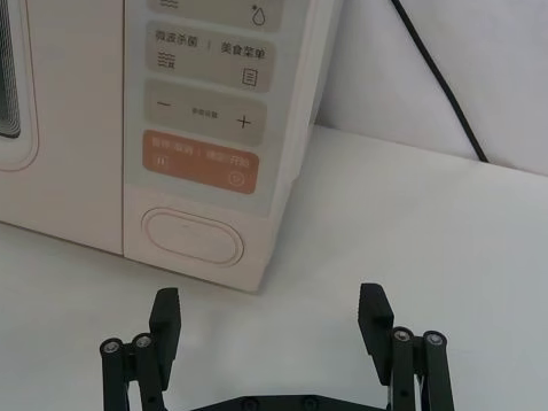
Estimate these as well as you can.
Based on the photo, the length of the orange key is estimated at 0.058 m.
The estimate for the length of the button is 0.055 m.
From the viewpoint of this photo, the button is 0.243 m away.
The orange key appears at a camera distance of 0.221 m.
